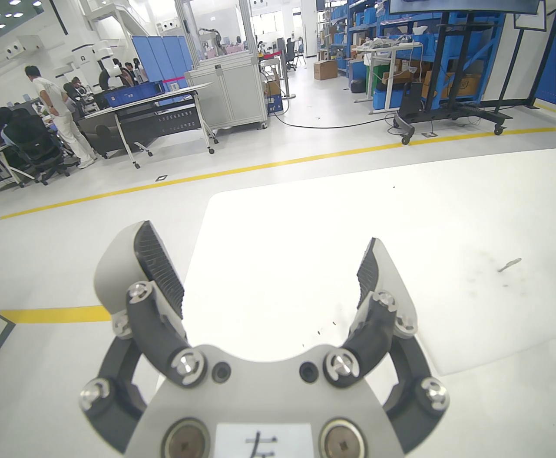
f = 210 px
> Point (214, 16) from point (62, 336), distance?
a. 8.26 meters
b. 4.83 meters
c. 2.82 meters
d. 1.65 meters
b
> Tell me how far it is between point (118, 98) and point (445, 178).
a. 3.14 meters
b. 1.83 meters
a
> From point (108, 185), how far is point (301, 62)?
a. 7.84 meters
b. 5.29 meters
b
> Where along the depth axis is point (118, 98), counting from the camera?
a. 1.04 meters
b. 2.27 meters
b
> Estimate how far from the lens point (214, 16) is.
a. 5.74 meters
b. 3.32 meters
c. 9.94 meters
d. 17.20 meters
b
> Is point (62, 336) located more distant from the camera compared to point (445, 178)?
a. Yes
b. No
a
